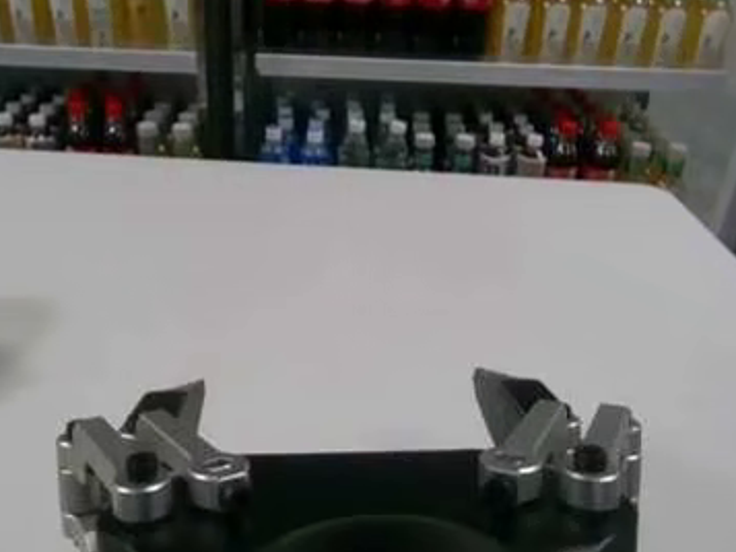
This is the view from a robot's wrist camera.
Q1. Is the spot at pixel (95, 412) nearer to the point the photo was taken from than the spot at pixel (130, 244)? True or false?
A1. True

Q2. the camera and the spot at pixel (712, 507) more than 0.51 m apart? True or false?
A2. False

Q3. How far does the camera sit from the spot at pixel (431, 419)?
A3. Approx. 0.350 m

